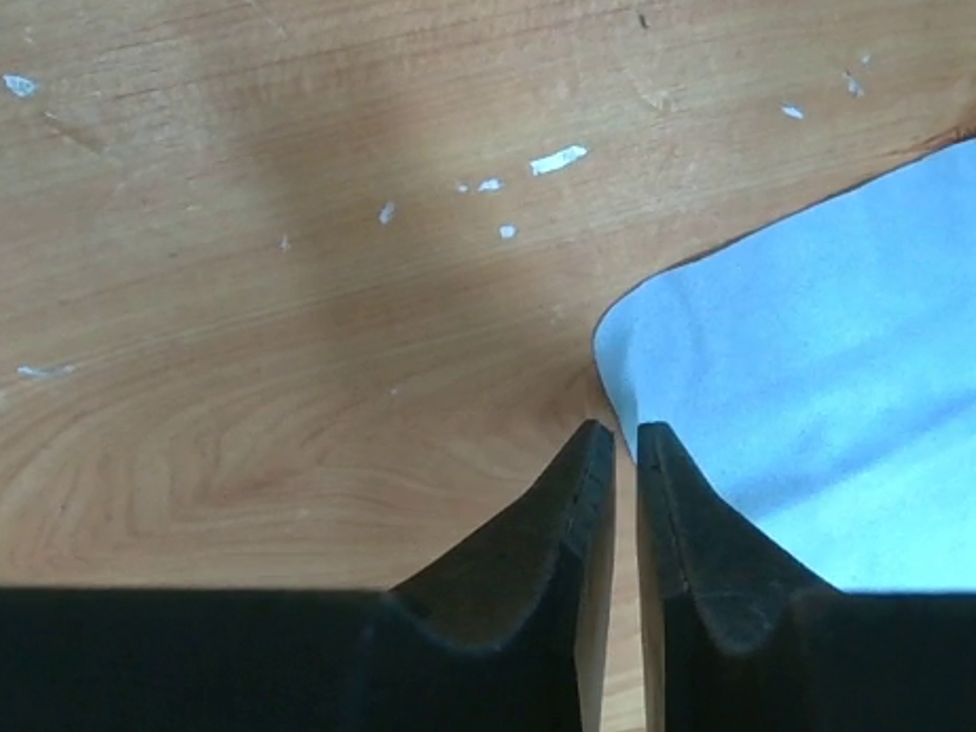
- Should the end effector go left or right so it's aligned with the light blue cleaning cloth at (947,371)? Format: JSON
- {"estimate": "right"}
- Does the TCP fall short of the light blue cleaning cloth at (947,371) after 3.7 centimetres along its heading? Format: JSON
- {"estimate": false}
